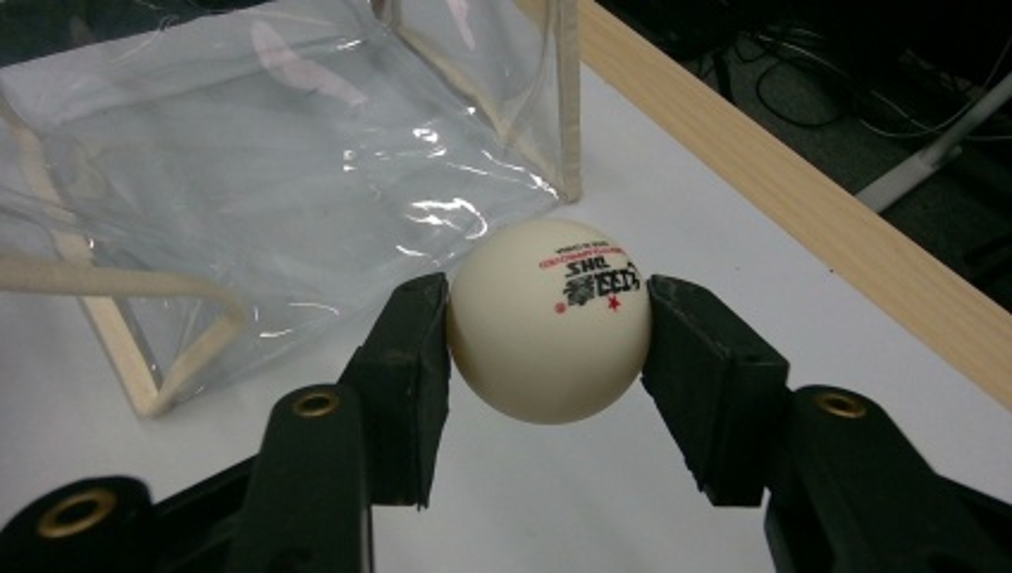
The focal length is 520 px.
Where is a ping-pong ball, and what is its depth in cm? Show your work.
Position in the image: (550, 302)
Endpoints: (447, 322), (648, 322)
Span in the image = 648 − 447 = 201 px
Real span ≈ 3.3 cm
Depth = focal length × real span / span in the image = 520 × 3.3 / 201 = 8.5 cm
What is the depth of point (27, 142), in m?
0.291
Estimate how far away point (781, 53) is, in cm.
152.6
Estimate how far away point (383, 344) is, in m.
0.074
